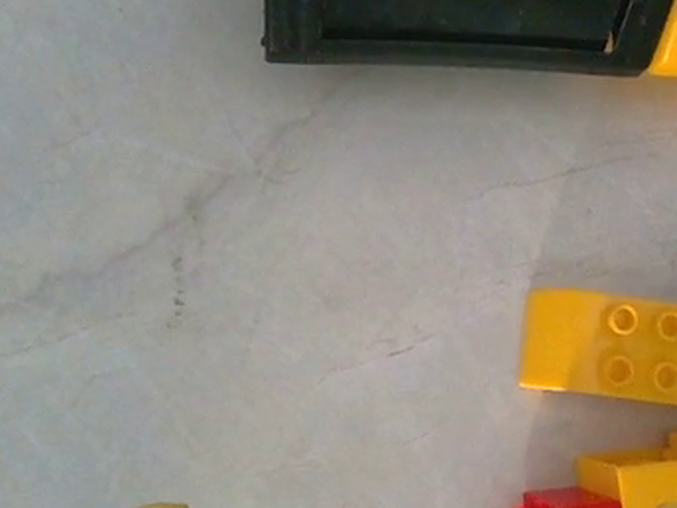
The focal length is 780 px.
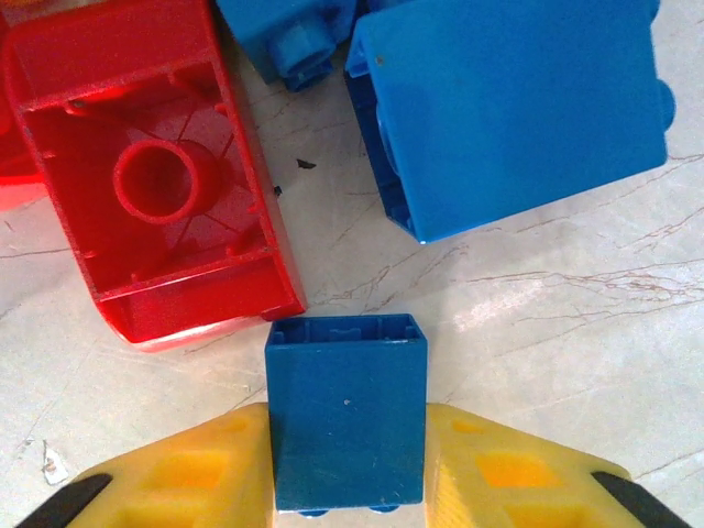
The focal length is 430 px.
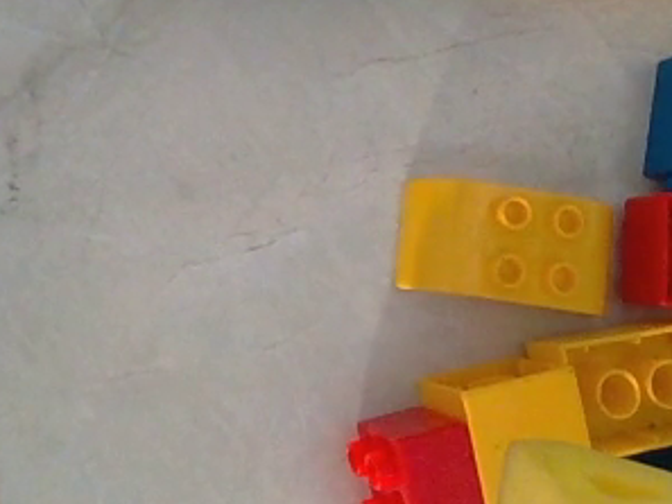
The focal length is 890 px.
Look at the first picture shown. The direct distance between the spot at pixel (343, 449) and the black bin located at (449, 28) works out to 13.0 centimetres.
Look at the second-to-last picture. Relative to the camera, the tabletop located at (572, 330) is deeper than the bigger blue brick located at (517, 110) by 4.3 centimetres.
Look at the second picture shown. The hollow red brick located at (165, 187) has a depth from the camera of 7.3 centimetres.
